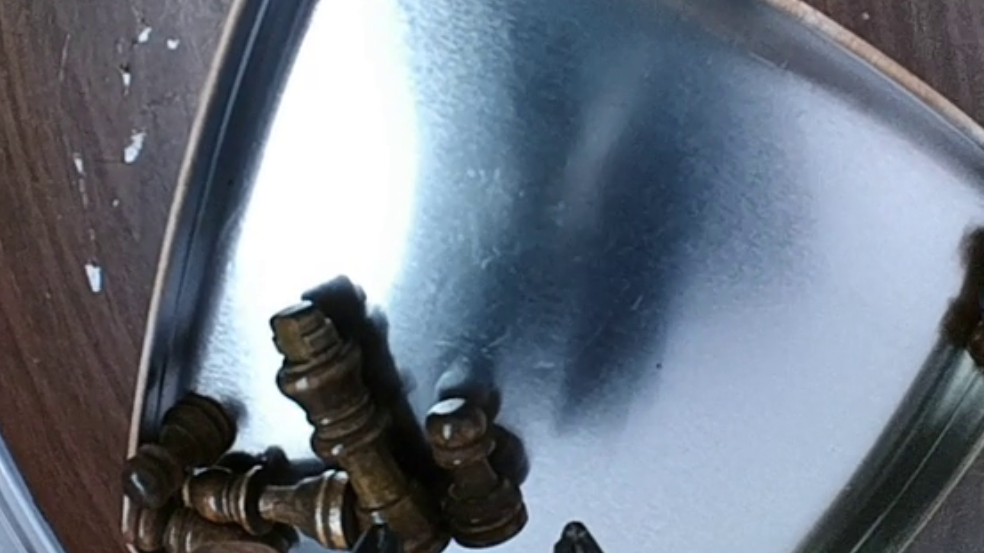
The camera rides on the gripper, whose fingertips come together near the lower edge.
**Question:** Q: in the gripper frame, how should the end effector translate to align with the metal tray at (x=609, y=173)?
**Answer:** Right 2.2 cm / up 5.5 cm.

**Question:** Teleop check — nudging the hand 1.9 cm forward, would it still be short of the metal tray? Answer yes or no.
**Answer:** Yes.

